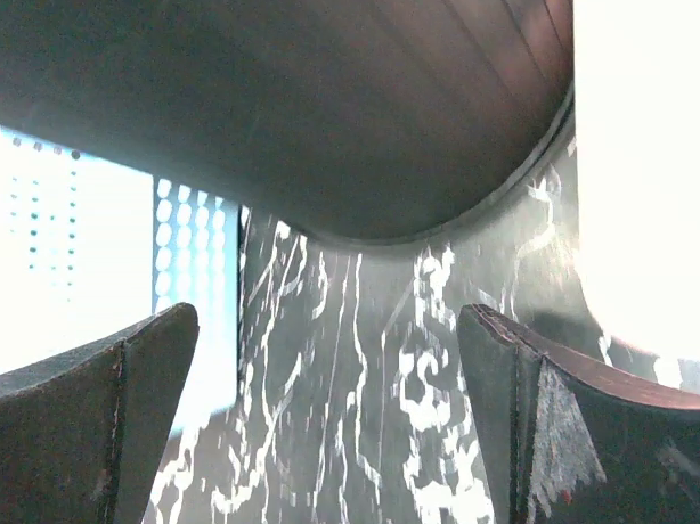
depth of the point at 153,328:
12 centimetres
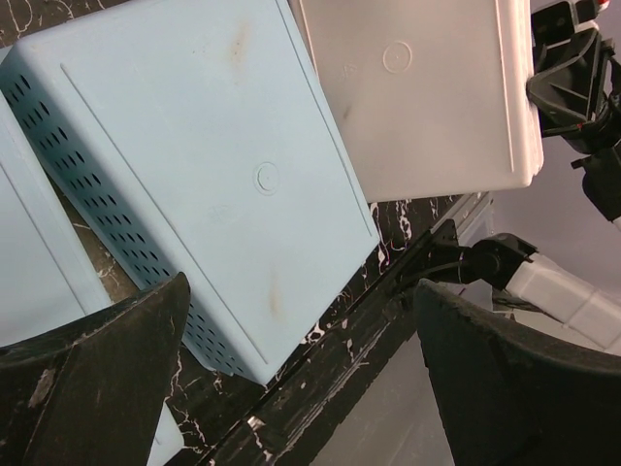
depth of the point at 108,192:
22 centimetres
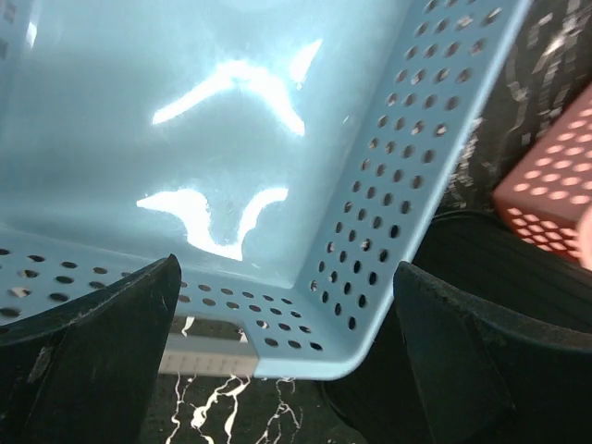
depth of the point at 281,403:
31 centimetres
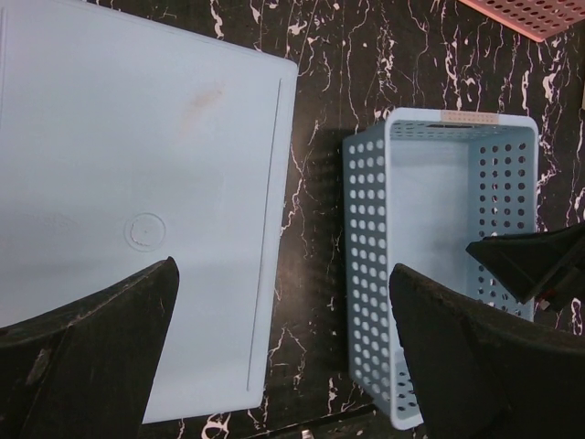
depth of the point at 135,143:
22 centimetres
